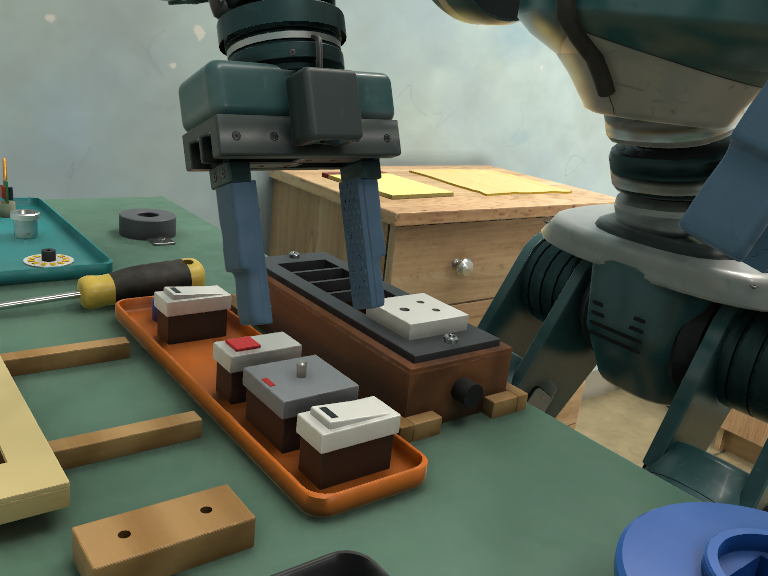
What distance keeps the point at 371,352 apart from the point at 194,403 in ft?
0.371

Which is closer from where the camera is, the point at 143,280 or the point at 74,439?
the point at 74,439

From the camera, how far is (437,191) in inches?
52.89

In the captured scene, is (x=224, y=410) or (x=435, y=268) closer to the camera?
(x=224, y=410)

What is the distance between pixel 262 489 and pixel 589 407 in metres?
2.155

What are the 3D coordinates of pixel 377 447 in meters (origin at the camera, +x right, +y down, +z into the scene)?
(-0.003, 0.083, 0.384)

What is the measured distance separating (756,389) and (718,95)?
10.54 inches

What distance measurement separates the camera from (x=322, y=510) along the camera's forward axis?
35.0 centimetres

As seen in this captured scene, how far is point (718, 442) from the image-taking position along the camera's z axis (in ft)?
7.161

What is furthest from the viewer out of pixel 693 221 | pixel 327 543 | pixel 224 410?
pixel 224 410

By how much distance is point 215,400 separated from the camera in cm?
42.8

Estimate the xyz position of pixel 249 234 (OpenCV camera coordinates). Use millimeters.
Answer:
(-69, -27, 375)

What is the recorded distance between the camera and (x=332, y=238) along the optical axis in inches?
52.54

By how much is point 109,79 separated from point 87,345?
893mm

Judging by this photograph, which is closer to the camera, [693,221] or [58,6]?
[693,221]

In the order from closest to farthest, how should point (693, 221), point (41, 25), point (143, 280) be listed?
point (693, 221) → point (143, 280) → point (41, 25)

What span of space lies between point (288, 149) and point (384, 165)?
128.6 centimetres

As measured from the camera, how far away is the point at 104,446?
37.9 centimetres

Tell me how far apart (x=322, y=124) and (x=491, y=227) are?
0.978 meters

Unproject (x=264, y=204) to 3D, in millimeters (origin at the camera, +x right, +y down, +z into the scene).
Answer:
(-243, -170, 1494)

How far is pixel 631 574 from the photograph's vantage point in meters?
0.276

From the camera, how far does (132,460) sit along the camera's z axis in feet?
1.262

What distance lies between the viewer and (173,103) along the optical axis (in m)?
1.320
